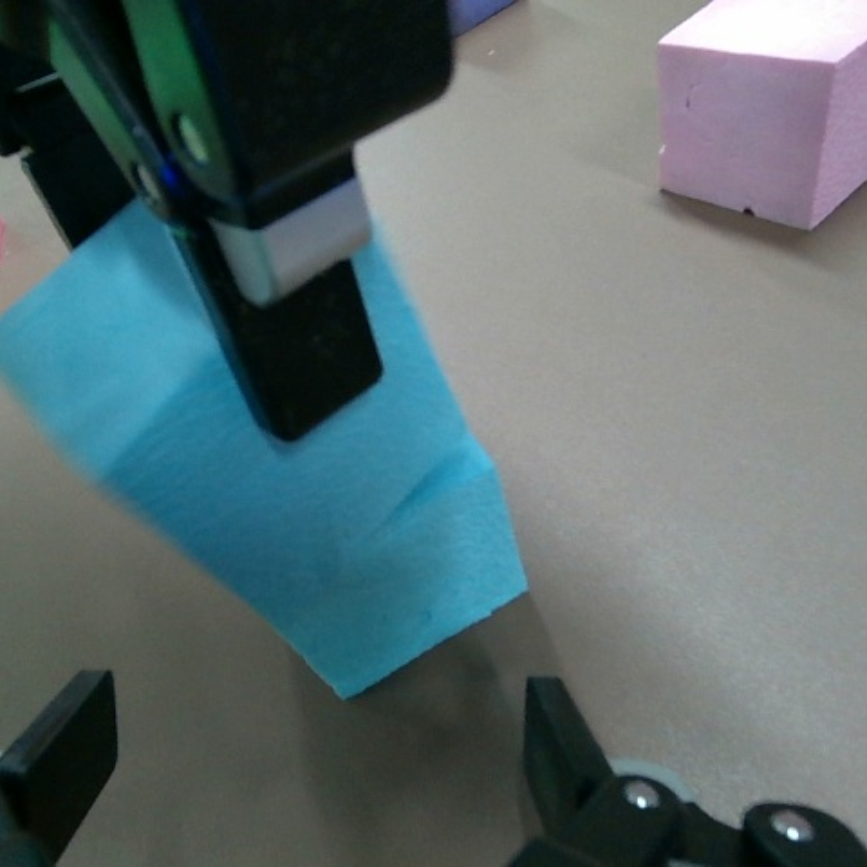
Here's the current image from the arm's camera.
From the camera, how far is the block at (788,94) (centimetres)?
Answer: 22.6
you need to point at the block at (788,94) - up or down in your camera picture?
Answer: up
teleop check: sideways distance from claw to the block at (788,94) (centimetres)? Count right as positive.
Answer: 14.7
